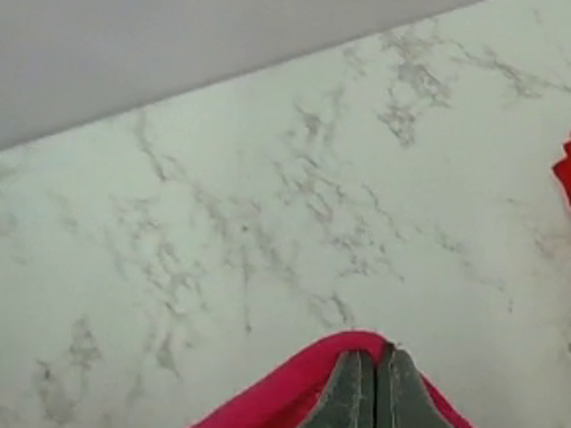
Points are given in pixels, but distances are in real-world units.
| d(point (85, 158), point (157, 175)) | 93 mm. |
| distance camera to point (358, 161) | 649 mm. |
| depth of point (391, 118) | 660 mm. |
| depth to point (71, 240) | 729 mm. |
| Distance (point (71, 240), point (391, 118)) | 311 mm. |
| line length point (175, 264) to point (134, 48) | 206 mm. |
